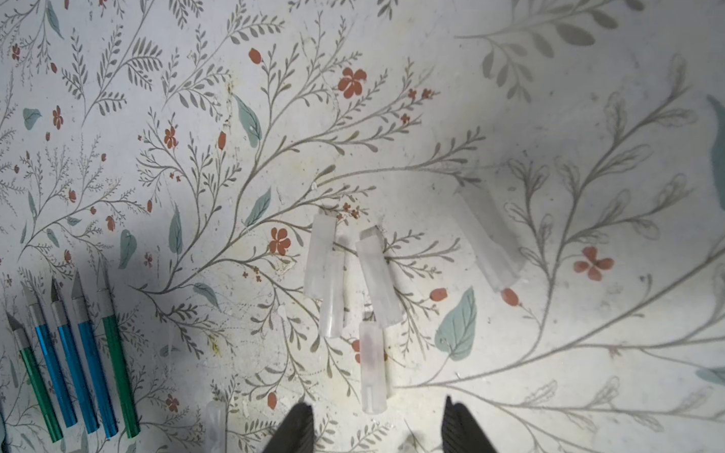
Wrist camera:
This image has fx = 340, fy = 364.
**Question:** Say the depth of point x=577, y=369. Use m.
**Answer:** 0.131 m

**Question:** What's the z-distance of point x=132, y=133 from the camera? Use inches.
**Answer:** 9.9 in

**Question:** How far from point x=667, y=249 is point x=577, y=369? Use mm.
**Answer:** 53 mm

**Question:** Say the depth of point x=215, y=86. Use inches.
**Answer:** 8.2 in

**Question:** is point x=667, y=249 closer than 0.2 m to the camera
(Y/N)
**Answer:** Y

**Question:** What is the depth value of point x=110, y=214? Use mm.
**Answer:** 275 mm

